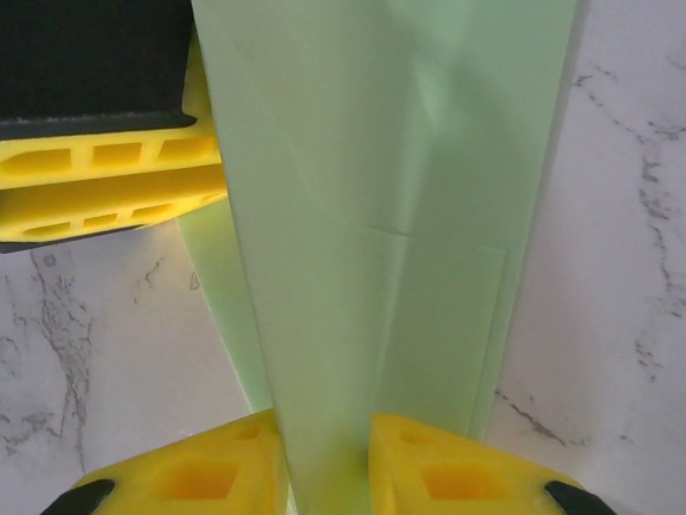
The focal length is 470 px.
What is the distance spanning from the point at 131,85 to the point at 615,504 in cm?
10.1

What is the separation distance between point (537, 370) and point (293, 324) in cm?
4.7

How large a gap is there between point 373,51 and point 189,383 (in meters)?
0.090

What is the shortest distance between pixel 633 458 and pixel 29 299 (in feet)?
0.525

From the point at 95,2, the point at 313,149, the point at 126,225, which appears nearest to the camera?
the point at 95,2

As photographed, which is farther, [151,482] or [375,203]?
[375,203]

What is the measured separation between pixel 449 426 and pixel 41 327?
12.0 centimetres

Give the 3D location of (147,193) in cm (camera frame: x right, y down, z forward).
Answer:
(-4.3, -1.4, 10.2)

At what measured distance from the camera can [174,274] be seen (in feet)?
0.409

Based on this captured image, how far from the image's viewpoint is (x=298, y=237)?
3.53 inches

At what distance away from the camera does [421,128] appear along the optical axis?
103 millimetres

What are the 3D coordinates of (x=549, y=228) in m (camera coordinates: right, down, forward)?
(0.042, -0.006, 0.096)

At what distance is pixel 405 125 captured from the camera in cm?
10.4

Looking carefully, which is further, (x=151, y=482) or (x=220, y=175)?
(x=220, y=175)

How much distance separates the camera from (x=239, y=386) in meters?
0.110

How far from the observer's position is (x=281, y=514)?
0.273 feet

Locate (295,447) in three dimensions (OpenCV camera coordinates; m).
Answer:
(-0.008, 0.034, 0.083)

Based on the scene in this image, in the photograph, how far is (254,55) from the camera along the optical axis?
76 mm

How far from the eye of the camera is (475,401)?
91 millimetres

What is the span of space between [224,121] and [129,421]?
0.285 ft

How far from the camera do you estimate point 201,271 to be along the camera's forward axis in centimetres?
12.2

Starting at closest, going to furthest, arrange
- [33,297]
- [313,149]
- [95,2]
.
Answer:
[95,2], [313,149], [33,297]

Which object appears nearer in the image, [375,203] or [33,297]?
[375,203]
